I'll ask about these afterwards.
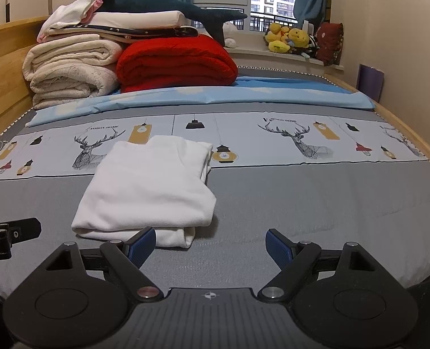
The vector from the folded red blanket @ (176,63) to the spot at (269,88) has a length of 43.4 centimetres.
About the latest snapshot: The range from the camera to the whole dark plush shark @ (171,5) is 81.2 centimetres.
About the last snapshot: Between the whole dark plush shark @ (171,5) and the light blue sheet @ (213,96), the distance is 59.3 centimetres.
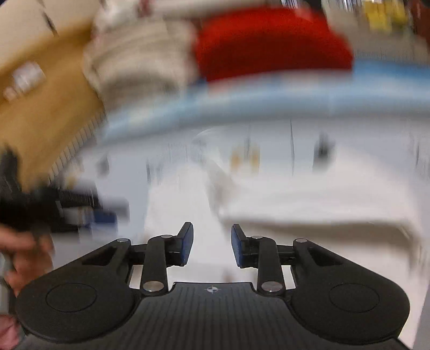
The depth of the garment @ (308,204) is 28.5 centimetres.
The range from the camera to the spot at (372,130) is 33.5 centimetres.
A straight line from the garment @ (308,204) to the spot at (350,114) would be 29.6 centimetres long.
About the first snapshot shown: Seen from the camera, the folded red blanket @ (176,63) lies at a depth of 83.2 centimetres.
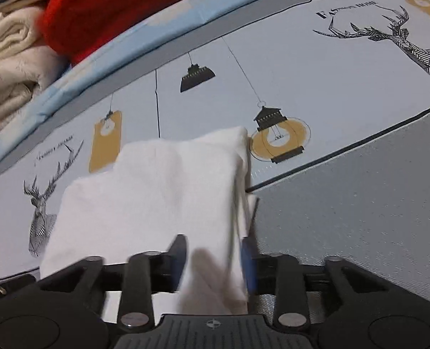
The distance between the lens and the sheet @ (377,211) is 18.4 centimetres.
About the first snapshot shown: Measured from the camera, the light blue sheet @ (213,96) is 80.7 centimetres away.
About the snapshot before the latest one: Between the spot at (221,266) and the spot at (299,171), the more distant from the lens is the spot at (299,171).
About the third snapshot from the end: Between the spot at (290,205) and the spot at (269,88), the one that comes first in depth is the spot at (290,205).
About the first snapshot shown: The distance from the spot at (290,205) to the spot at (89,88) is 98.7 centimetres.
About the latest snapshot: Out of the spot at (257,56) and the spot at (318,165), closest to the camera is the spot at (318,165).
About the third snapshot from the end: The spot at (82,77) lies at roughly 76.8 centimetres from the camera.
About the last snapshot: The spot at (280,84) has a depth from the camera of 30.3 centimetres.
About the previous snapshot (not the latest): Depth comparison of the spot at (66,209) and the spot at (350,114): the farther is the spot at (350,114).
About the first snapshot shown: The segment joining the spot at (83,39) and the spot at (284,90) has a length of 100.8 centimetres.
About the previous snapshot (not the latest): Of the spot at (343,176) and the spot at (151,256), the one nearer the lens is the spot at (151,256).
